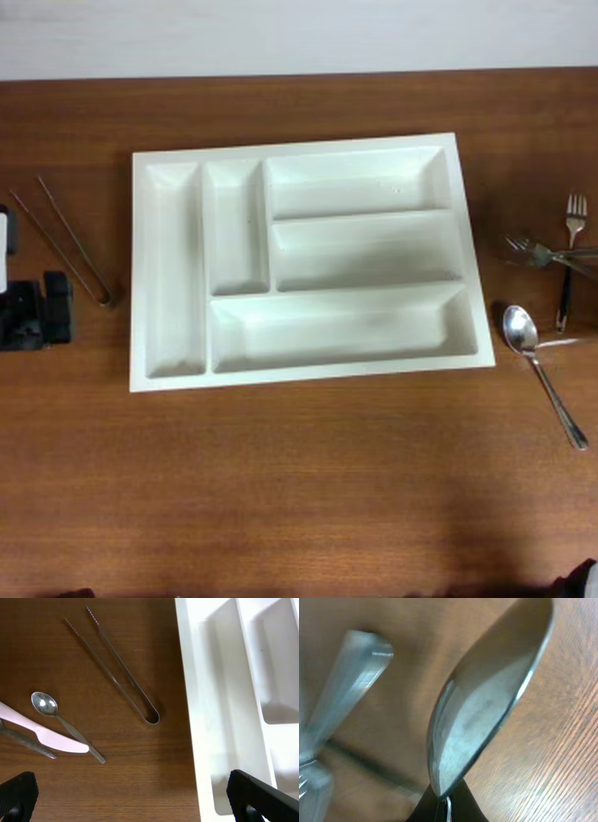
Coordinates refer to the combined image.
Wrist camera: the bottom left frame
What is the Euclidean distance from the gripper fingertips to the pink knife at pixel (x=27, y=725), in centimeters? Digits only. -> 24.8
